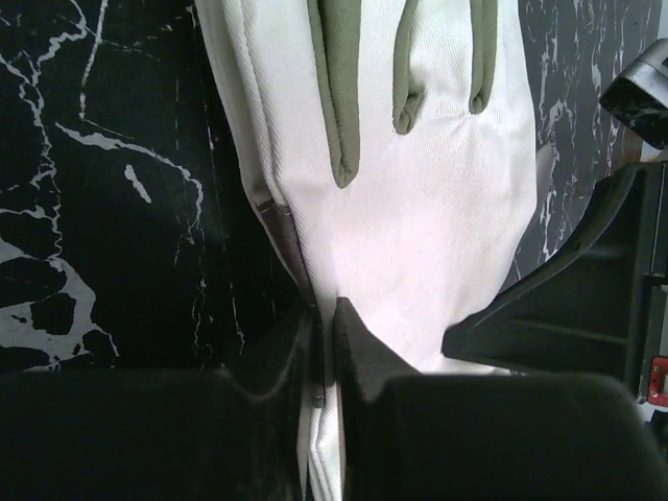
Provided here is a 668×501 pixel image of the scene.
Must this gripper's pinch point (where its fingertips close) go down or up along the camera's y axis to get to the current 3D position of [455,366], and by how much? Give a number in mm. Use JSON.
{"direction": "down", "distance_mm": 42}

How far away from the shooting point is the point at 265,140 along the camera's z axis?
0.373ft

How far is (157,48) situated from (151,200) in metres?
0.04

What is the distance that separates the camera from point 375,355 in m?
0.09

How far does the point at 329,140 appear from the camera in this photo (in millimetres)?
134

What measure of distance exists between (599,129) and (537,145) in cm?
12.9

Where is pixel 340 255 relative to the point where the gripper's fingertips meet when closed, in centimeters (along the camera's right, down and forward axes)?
(0.6, -1.8, 0.4)

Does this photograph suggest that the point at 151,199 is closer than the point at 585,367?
Yes

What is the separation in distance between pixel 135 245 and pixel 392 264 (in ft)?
0.34

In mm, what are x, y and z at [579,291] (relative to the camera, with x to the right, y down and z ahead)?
(114, 17, 182)

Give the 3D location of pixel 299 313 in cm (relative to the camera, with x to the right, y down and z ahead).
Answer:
(-0.8, 1.8, 12.3)

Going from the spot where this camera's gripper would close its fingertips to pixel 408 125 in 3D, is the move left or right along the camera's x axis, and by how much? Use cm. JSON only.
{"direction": "right", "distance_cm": 3.5}

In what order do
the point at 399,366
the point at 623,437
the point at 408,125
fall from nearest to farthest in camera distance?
1. the point at 623,437
2. the point at 399,366
3. the point at 408,125

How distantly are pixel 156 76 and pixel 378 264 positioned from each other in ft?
0.34

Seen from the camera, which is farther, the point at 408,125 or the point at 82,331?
the point at 408,125

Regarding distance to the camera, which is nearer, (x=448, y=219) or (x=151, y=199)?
(x=151, y=199)

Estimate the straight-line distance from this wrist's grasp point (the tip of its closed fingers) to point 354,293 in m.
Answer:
0.02

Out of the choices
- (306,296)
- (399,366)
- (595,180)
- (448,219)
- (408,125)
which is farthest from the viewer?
(595,180)

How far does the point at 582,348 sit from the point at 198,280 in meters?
0.17

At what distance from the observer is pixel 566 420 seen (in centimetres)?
3.1

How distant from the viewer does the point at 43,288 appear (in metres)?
0.10

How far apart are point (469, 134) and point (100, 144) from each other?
156 mm

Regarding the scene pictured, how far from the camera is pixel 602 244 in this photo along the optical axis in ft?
0.58

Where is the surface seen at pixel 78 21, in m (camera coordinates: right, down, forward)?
(-0.057, -0.053, 0.092)

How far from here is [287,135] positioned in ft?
0.39

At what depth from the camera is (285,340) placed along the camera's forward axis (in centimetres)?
10.0

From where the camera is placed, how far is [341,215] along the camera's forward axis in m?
0.15
